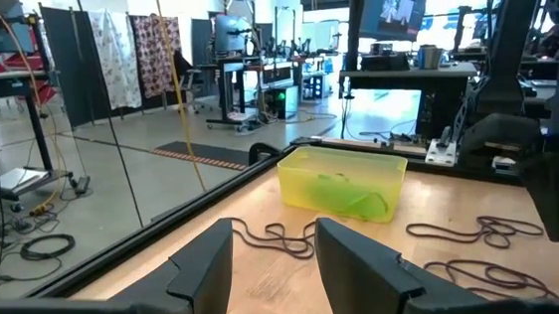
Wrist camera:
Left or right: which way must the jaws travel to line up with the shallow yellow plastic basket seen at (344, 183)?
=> Right.
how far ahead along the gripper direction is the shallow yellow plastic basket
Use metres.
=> 0.34 m.
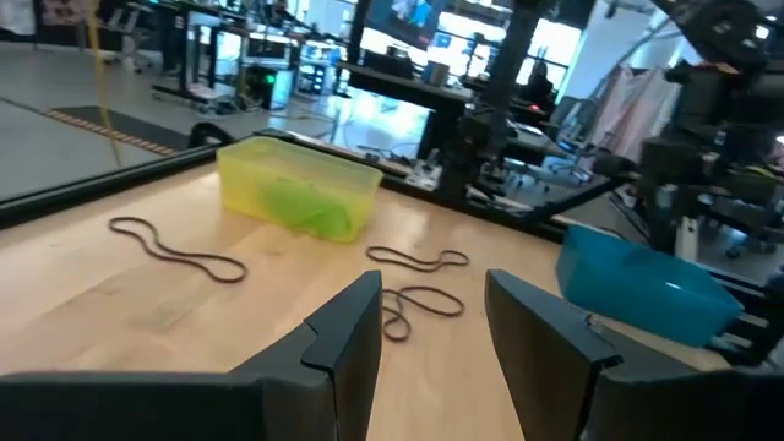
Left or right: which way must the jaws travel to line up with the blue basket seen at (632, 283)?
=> Right.
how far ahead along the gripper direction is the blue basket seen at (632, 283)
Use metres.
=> 0.30 m.
